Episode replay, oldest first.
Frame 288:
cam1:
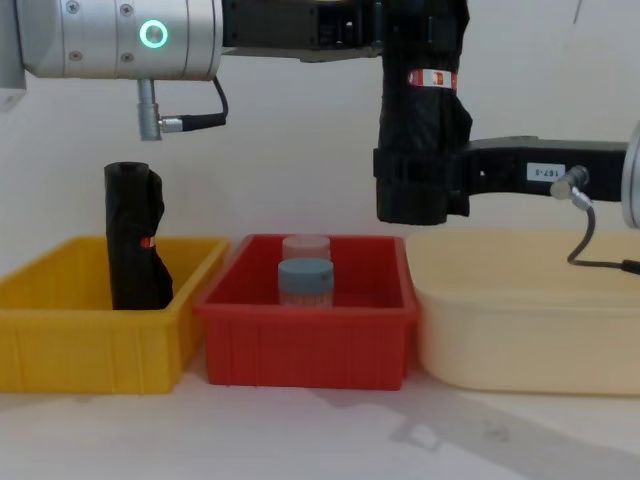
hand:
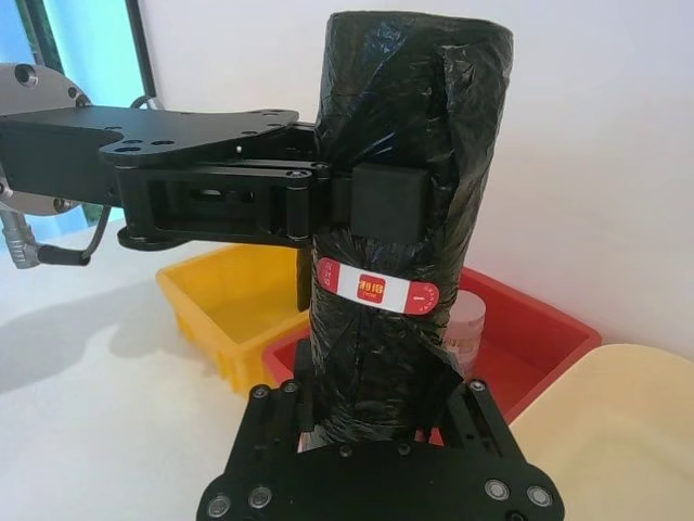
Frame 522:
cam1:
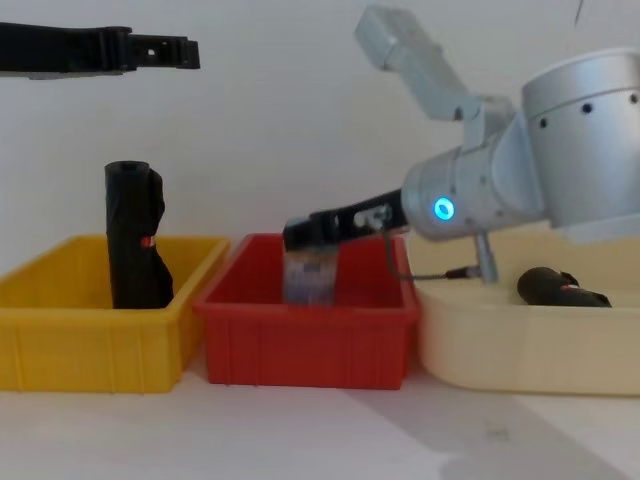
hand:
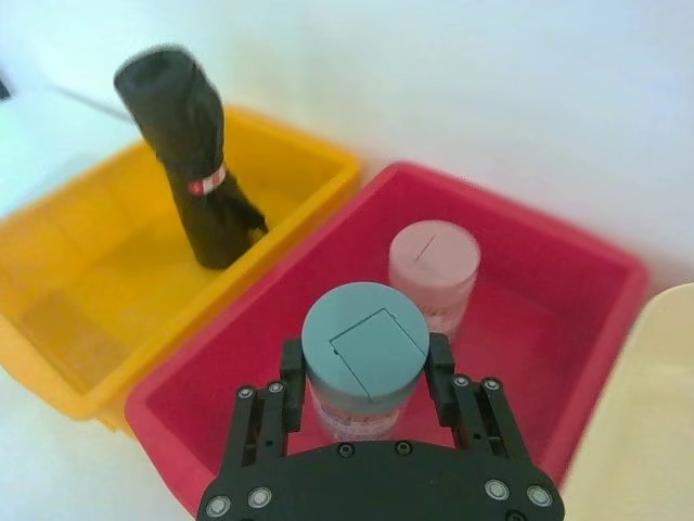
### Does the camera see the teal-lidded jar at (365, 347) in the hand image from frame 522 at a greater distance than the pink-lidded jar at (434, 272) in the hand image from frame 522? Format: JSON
{"estimate": false}

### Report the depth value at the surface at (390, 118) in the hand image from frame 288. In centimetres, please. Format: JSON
{"estimate_cm": 10.0}

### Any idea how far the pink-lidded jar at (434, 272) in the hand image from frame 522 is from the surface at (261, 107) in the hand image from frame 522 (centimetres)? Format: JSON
{"estimate_cm": 23.9}

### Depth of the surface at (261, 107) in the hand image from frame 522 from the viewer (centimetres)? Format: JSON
{"estimate_cm": 37.7}

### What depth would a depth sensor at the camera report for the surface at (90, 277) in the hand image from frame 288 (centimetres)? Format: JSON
{"estimate_cm": 57.6}

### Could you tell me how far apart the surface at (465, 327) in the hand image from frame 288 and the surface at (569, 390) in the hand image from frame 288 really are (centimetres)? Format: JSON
{"estimate_cm": 9.1}

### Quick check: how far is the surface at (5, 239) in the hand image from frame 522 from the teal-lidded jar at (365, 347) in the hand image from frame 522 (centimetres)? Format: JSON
{"estimate_cm": 28.4}

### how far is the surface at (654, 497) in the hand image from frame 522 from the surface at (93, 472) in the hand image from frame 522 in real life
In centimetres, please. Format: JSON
{"estimate_cm": 31.6}

